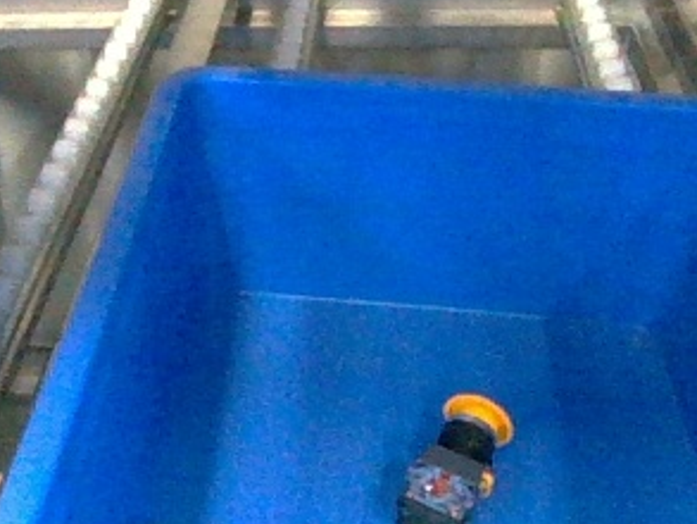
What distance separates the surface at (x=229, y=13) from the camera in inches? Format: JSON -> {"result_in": 39.9}
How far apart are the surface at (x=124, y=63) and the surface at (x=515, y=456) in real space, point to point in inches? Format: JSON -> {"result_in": 22.2}
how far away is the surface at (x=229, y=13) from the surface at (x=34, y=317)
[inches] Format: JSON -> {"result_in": 19.5}
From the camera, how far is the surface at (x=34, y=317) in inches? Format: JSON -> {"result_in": 24.9}
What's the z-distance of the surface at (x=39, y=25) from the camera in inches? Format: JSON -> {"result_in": 40.2}
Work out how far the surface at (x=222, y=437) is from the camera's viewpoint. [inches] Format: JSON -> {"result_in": 22.0}
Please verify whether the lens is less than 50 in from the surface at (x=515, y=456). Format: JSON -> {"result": true}
